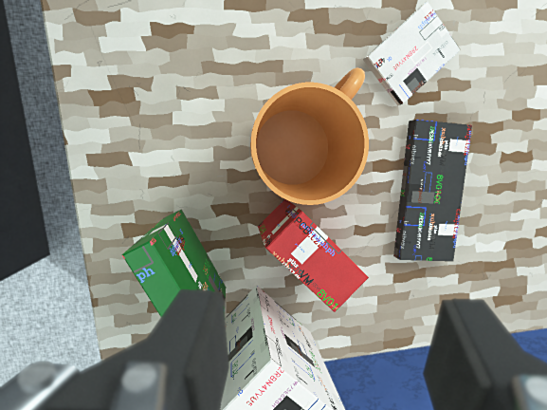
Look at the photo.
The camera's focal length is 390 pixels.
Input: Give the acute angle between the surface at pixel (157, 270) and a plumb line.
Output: roughly 90°
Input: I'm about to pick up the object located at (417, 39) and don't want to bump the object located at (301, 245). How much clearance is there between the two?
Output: roughly 12cm
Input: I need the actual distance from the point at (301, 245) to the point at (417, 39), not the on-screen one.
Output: roughly 20cm
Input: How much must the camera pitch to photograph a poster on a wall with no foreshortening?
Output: roughly 81°
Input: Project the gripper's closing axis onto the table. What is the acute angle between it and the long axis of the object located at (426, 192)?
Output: roughly 88°
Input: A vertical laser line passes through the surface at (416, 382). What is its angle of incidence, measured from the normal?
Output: roughly 90°
